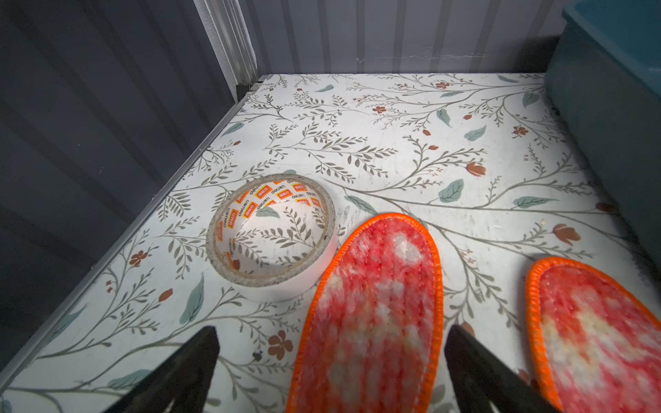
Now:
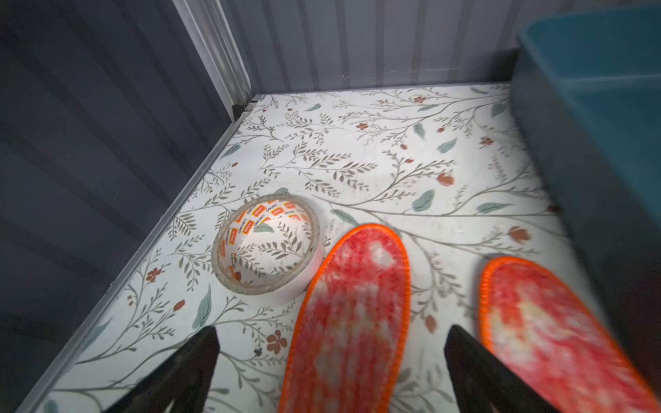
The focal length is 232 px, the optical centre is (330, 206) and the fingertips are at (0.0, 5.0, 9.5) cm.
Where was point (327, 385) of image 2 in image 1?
[343, 403]
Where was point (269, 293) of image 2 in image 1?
[273, 285]
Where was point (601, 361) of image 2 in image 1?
out of view
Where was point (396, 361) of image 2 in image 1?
[429, 376]
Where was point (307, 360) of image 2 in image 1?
[319, 369]
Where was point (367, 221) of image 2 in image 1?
[387, 210]
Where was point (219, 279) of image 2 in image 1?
[215, 267]
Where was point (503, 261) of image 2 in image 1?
[552, 263]
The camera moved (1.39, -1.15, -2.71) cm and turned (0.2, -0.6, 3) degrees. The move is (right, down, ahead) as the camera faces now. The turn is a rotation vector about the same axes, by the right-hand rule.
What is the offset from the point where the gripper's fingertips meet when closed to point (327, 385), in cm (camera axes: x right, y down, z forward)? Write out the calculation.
Match in image 1: (343, 403)
Lens distortion: small
Without the rotation = (343, 403) rotated by (-0.2, 0.6, -3) degrees = (356, 404)
Disparity in x = 356 - 327 = 29 px
Pixels from centre = 356 - 330 = 26 px
Depth = (focal length * move right - pixels from centre * move ahead) / disparity = (232 * 1.39 - 26 * (-2.71)) / 29 = (322.48 - (-70.46)) / 29 = 392.94 / 29 = 13.5 cm
Right of the camera: about -0.2 cm
Down from the camera: about 9.8 cm
Offset = (right, down, depth) - fingertips = (-0.2, 9.8, 13.5) - (0.0, 5.0, 9.5) = (-0.2, 4.8, 4.0) cm
Between the fingers? no
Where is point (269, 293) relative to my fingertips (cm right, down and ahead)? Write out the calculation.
Match in image 1: (273, 285)
Lens distortion: small
Without the rotation = (273, 285) rotated by (-0.2, 0.6, -3) degrees = (280, 289)
Disparity in x = 280 - 269 = 11 px
Pixels from centre = 280 - 330 = -50 px
Depth = (focal length * move right - pixels from centre * move ahead) / disparity = (232 * 1.39 - (-50) * (-2.71)) / 11 = (322.48 - 135.5) / 11 = 186.98 / 11 = 17.0 cm
Right of the camera: about -4.5 cm
Down from the camera: about 5.9 cm
Offset = (right, down, depth) - fingertips = (-4.5, 5.9, 17.0) - (0.0, 5.0, 9.5) = (-4.5, 0.9, 7.5) cm
Between the fingers? no
